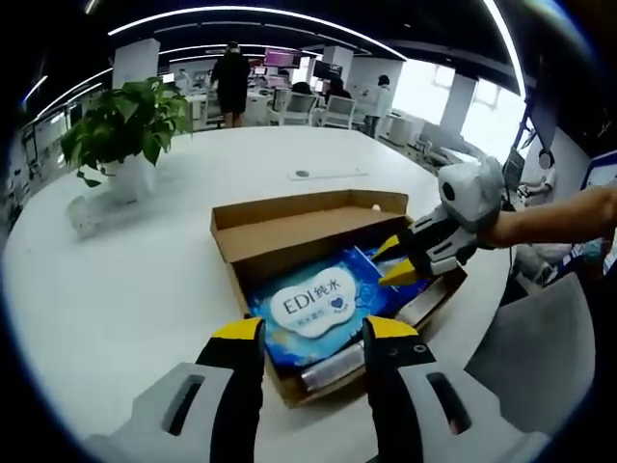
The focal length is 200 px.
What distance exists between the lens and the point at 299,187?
513 mm

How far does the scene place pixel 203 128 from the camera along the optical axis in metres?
2.446

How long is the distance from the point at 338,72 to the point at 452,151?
2.734 meters

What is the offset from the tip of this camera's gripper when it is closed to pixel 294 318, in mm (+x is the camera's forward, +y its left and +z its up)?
(95, 22, -52)

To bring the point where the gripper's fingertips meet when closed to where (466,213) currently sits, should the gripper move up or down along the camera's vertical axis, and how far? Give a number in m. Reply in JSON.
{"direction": "up", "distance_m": 0.068}

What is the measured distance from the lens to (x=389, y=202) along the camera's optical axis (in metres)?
0.366

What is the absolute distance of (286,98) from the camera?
211.6 cm

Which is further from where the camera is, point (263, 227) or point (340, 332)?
point (263, 227)

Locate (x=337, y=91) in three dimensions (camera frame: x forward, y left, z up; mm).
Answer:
(2723, -351, 2229)

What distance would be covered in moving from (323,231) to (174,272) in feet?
0.801

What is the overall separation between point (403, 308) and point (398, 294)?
35 millimetres

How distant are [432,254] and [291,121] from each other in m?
2.684

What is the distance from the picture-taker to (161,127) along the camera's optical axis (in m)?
0.316

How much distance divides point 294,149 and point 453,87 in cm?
543.3

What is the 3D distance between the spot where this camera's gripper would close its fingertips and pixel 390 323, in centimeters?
5.1

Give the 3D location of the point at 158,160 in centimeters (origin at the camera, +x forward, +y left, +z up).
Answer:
(53.5, 56.1, 24.7)

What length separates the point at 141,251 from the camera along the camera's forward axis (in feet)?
0.882

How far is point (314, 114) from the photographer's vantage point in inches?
115.88

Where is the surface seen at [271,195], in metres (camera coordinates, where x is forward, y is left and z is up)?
(0.465, 0.104, 0.081)

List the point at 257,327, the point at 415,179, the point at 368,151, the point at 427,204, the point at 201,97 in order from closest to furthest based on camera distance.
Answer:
the point at 257,327 → the point at 427,204 → the point at 415,179 → the point at 368,151 → the point at 201,97

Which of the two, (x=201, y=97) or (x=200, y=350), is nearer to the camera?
(x=200, y=350)

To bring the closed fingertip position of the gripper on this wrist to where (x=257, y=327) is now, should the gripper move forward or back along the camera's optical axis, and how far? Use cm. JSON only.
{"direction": "back", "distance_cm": 3.0}

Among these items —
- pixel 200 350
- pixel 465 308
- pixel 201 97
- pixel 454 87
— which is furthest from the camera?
pixel 454 87

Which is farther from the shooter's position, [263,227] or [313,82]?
[313,82]

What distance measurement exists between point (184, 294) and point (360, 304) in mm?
245

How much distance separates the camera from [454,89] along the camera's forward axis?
3264 mm

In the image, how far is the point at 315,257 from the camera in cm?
26.6
